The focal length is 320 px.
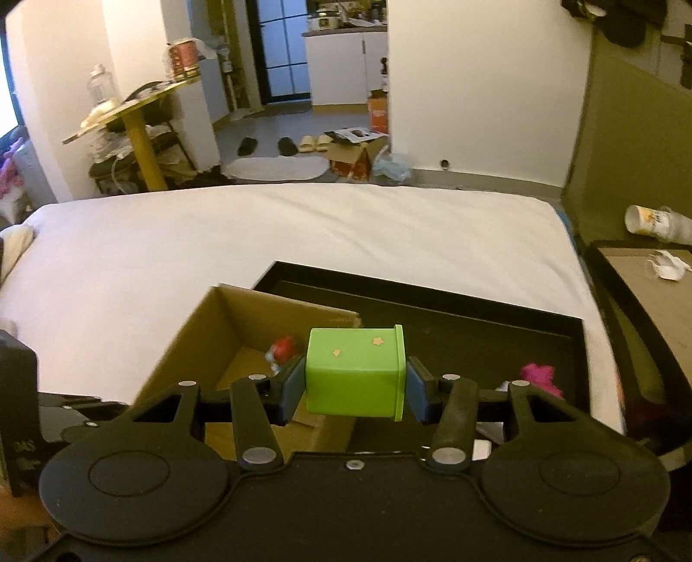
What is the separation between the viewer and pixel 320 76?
2.25 m

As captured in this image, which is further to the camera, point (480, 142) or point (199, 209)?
point (480, 142)

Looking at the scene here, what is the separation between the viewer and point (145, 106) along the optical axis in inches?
45.97

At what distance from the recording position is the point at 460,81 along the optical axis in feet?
3.77

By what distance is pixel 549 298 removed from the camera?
0.38 metres

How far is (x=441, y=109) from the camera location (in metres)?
1.27

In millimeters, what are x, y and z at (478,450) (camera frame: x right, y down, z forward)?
(109, 145, 245)

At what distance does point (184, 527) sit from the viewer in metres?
0.03

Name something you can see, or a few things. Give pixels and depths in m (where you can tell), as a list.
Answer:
- tray [475,311]: 0.370 m
- green box [354,372]: 0.123 m
- red-capped figurine [281,350]: 0.295 m
- pink toy [540,378]
- cardboard box [194,337]: 0.282 m

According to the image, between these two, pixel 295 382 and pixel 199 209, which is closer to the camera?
pixel 295 382

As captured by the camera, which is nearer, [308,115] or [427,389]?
[427,389]

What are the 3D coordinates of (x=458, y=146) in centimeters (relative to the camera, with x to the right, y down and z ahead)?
(48.6, -66.5, 138.0)

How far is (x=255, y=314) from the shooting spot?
1.011 feet

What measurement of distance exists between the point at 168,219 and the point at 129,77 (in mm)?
1527

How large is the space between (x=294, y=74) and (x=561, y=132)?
259.6 centimetres

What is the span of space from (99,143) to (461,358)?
1.92 meters

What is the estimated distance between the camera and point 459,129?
4.327ft

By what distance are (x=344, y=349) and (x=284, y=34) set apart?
3.41 meters
